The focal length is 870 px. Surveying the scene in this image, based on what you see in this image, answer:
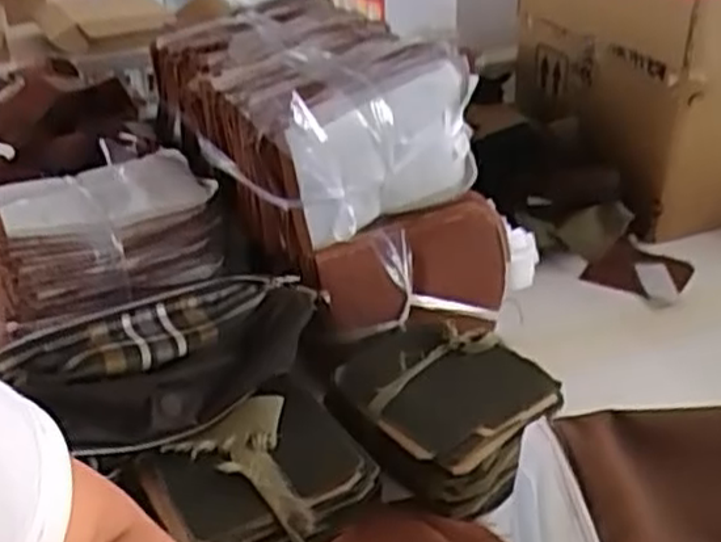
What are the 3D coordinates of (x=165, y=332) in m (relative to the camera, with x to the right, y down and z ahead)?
(-0.146, 0.046, 0.649)

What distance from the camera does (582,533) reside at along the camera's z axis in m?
0.48

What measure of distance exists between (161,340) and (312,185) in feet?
0.59

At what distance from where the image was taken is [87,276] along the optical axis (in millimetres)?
701

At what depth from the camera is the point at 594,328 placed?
2.719ft

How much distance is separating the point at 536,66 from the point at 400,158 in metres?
0.39

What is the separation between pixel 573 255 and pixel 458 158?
0.25 meters

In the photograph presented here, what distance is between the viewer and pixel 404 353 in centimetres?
69.2

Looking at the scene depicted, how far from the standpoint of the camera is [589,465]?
0.50m

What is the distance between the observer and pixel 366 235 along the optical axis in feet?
2.50

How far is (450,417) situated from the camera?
671 millimetres

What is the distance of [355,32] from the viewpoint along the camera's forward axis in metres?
0.80

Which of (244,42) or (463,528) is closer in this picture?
(463,528)

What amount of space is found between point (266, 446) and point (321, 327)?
16.0 centimetres

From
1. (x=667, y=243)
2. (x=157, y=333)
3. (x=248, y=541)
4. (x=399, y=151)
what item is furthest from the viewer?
(x=667, y=243)

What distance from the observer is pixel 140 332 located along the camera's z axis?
64.1 centimetres

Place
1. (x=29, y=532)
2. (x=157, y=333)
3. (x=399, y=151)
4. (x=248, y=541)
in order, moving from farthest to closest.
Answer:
1. (x=399, y=151)
2. (x=157, y=333)
3. (x=248, y=541)
4. (x=29, y=532)

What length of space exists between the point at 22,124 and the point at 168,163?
0.472ft

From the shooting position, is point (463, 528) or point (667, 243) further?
point (667, 243)

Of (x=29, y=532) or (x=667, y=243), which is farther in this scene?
(x=667, y=243)

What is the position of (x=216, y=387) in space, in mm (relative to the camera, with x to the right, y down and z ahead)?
(-103, 84, 625)

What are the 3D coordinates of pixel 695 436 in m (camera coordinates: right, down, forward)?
(0.204, 0.101, 0.536)

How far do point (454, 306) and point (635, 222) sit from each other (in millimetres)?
257
